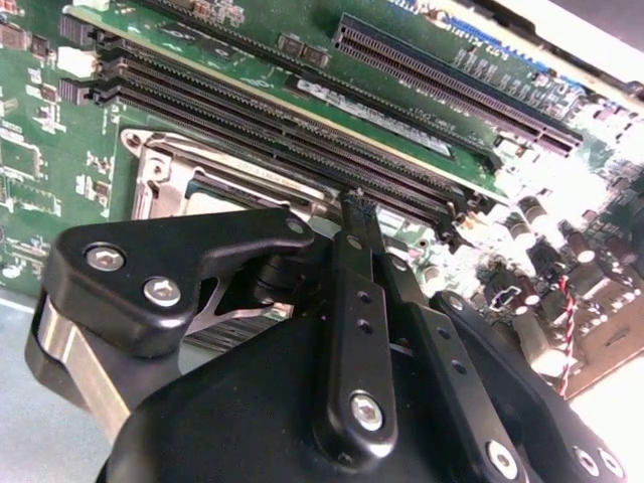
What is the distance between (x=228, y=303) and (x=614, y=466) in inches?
3.61

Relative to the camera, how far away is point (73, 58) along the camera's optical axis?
0.121 metres

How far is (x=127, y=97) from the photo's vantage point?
0.463ft

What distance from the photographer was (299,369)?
74 mm

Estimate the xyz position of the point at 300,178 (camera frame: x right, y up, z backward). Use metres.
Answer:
(-0.008, 0.024, -0.160)

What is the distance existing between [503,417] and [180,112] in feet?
0.449

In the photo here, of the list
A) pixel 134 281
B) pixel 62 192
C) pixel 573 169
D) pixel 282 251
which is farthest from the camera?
pixel 62 192

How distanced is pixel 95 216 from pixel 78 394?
0.124m

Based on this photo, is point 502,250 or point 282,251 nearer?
point 282,251

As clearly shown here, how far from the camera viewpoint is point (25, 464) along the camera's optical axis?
166 mm

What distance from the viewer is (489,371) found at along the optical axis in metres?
0.100

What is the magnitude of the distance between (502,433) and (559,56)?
0.065m

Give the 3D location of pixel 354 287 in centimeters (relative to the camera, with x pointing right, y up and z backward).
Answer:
(0.8, -1.1, -9.3)

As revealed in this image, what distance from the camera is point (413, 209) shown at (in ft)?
0.519

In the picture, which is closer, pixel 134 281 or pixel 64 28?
pixel 134 281

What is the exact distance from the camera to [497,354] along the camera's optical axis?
4.00 inches

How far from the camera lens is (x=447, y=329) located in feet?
0.308

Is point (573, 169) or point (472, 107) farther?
point (573, 169)

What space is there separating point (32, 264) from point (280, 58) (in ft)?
0.554

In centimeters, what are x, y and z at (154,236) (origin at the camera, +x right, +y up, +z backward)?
(-3.5, 0.0, -8.4)

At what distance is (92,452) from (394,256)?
0.163 meters

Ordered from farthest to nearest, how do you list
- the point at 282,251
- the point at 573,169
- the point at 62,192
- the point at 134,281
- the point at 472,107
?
the point at 62,192, the point at 573,169, the point at 472,107, the point at 282,251, the point at 134,281

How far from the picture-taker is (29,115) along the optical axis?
15.3 cm
